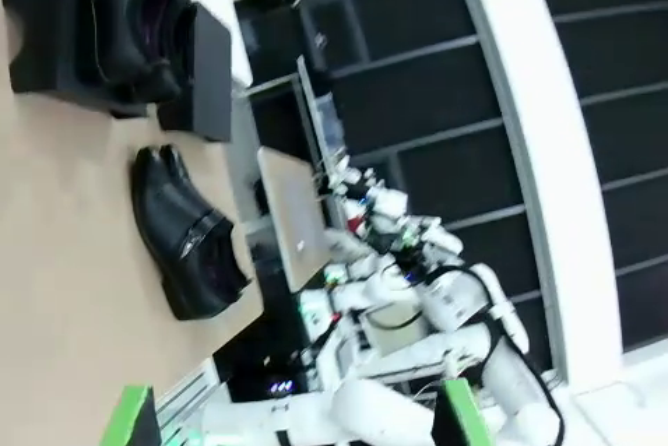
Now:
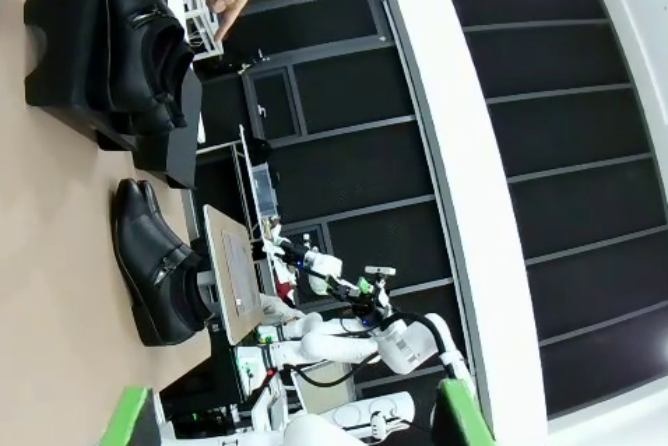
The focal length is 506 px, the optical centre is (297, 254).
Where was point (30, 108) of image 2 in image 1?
[19, 95]
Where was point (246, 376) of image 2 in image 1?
[311, 323]
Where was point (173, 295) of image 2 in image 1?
[203, 268]
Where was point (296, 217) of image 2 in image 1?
[365, 147]
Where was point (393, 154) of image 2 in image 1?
[458, 78]
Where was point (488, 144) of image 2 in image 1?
[556, 65]
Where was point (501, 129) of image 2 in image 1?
[569, 48]
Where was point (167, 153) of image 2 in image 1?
[193, 111]
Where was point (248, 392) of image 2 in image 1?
[313, 338]
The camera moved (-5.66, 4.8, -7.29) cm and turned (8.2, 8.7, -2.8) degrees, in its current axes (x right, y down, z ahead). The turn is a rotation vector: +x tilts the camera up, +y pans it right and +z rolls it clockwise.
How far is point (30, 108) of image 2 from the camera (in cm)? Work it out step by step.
Same point in image 1: (19, 95)
Lens distortion: too large to triangulate
Depth ≈ 53.2 cm
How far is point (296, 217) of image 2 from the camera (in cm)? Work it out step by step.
Same point in image 1: (365, 147)
Lens distortion: small
Without the rotation = (365, 147) rotated by (-8.2, -8.7, 2.8) degrees = (290, 223)
Shift in x = 290 − 296 = -6 px, too small to triangulate
Depth ≈ 528.3 cm
